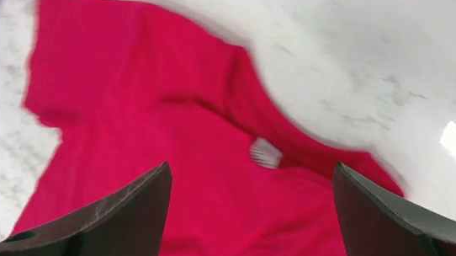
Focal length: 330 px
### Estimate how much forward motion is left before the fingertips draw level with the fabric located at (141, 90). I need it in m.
0.179

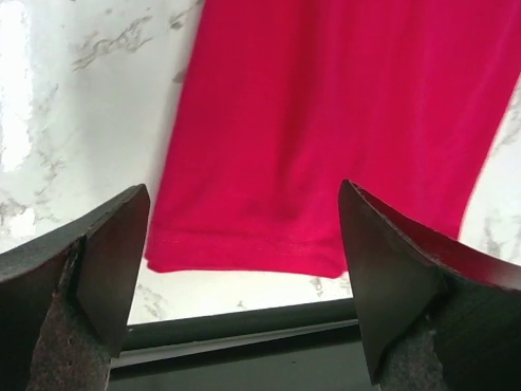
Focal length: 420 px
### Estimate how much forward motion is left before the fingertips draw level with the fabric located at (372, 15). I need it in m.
0.110

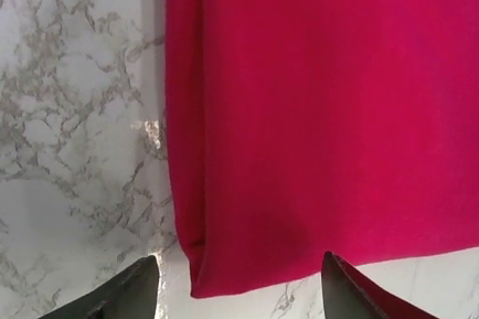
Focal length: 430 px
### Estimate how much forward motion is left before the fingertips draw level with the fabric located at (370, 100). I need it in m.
0.050

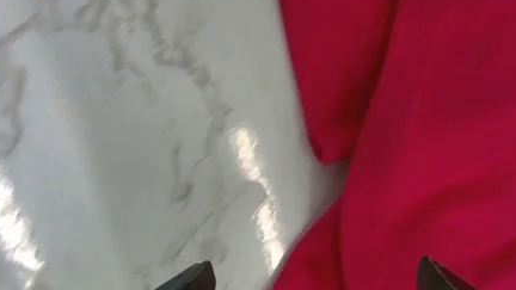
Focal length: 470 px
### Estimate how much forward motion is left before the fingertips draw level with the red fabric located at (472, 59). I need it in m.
0.099

